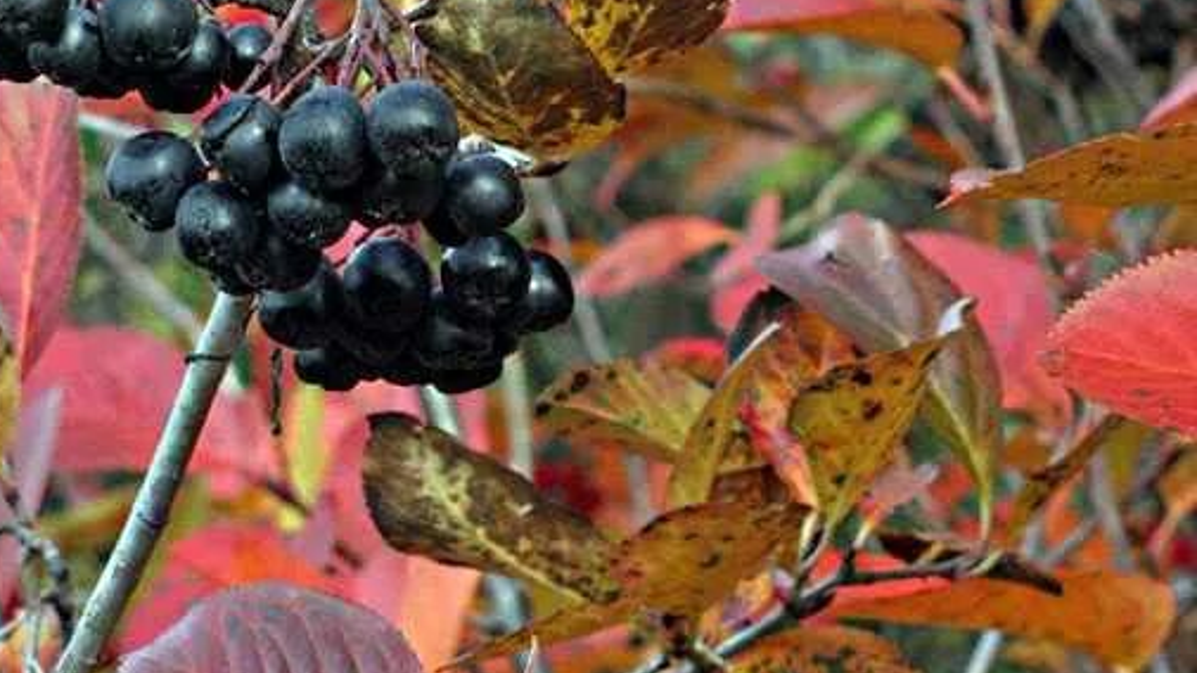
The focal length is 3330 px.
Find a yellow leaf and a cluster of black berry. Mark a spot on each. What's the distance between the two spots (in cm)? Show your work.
Yellow leaf: pixel (479, 513), depth ≈ 34.6 cm
Cluster of black berry: pixel (340, 186), depth ≈ 29.2 cm
Offset in the image plane ≈ 3.8 cm
Depth offset = 34.6 - 29.2 = 5.4 cm
Total distance = sqrt(offset in the image plane^2 + depth offset^2) = sqrt(3.8^2 + 5.4^2) = 6.6 cm
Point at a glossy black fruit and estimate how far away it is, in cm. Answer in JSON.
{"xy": [325, 140], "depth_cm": 29.1}
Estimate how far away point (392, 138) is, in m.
0.29
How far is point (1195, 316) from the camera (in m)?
0.32
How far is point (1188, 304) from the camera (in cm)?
31.8
